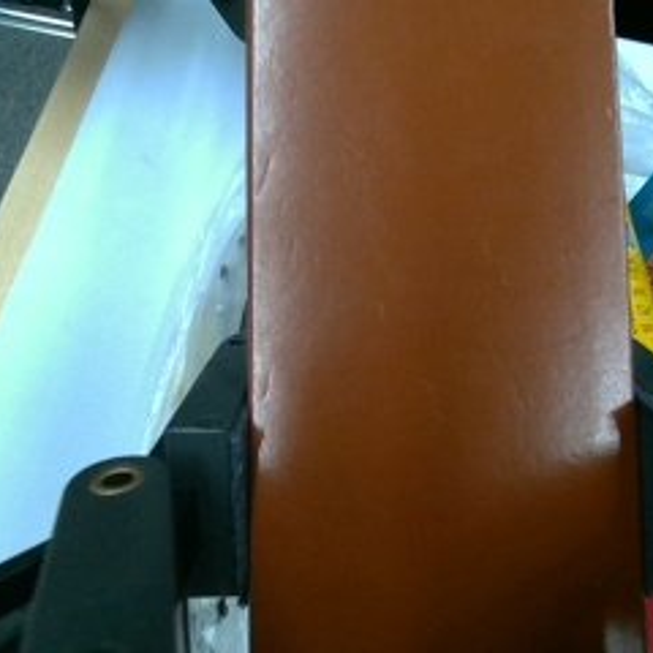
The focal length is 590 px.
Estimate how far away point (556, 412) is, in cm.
7.6
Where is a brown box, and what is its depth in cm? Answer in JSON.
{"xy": [436, 327], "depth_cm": 7.6}
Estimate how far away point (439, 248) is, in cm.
7.7
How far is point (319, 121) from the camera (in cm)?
7.7
